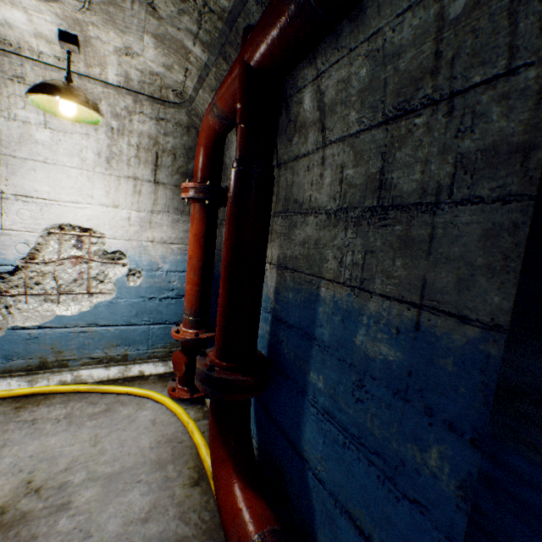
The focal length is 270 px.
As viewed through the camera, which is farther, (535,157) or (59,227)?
(59,227)

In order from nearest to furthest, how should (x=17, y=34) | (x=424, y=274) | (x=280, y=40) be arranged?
(x=424, y=274), (x=280, y=40), (x=17, y=34)

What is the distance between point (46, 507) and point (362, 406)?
2.04m

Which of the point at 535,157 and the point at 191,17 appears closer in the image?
the point at 535,157

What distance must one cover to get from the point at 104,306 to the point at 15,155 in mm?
1623

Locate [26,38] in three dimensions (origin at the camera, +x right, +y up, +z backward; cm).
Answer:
(-179, 171, -199)

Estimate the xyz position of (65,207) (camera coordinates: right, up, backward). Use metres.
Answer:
(-2.06, 0.64, -2.72)

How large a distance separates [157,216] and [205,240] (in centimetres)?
83

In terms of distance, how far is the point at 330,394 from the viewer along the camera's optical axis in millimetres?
1299

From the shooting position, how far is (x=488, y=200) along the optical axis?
763 millimetres

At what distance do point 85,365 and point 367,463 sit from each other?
3.11 m

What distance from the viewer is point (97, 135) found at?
105 inches

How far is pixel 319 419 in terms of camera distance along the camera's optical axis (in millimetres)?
1361

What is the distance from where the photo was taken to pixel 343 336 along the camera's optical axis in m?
1.24

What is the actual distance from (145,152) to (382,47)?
102 inches

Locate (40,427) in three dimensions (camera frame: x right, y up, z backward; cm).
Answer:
(-195, -132, -229)

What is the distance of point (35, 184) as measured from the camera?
2582 mm

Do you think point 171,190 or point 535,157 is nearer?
point 535,157

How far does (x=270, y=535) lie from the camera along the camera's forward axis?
49.8 inches

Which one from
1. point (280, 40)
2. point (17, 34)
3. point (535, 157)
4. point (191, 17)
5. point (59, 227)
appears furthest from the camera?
point (59, 227)

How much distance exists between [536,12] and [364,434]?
140cm

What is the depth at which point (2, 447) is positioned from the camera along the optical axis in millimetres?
2049

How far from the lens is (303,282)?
1.54 metres
